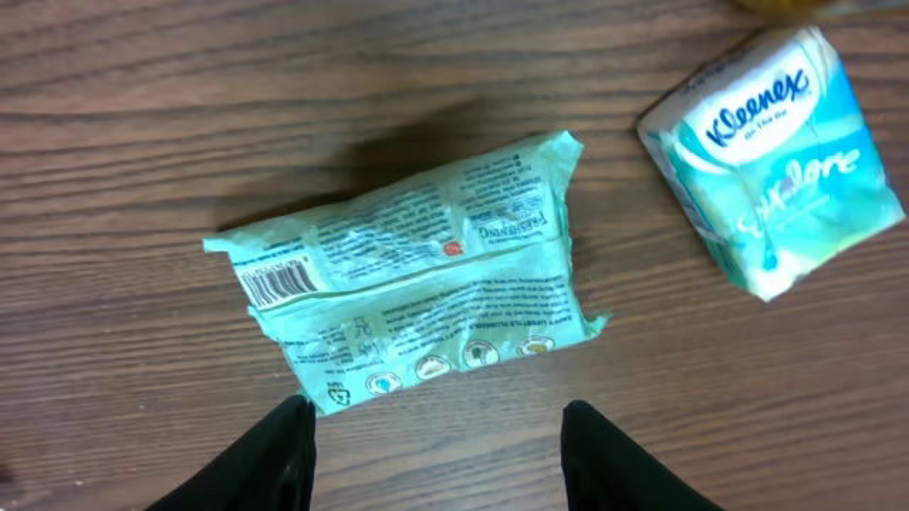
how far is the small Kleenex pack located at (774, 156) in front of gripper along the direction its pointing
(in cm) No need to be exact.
7
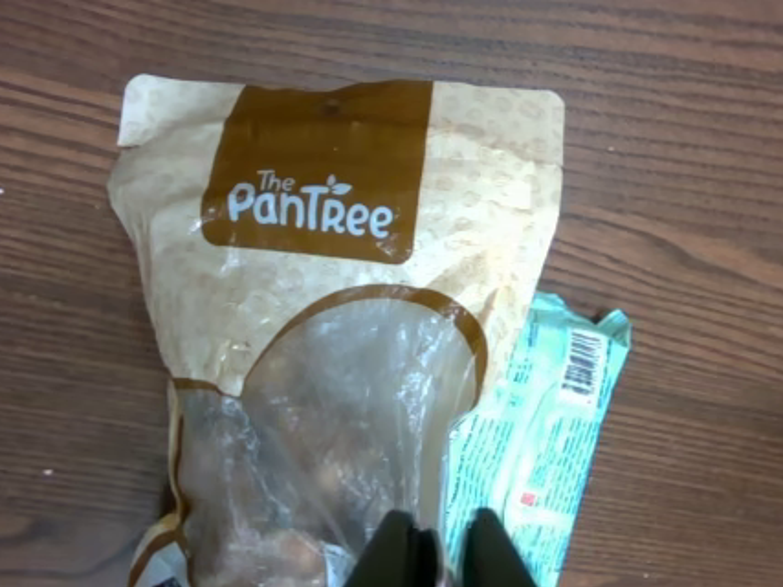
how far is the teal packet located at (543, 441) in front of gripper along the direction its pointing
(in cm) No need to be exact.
12
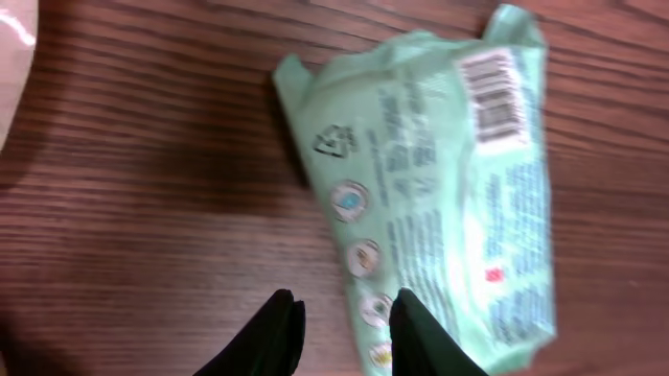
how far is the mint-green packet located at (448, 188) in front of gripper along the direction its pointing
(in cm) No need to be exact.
2
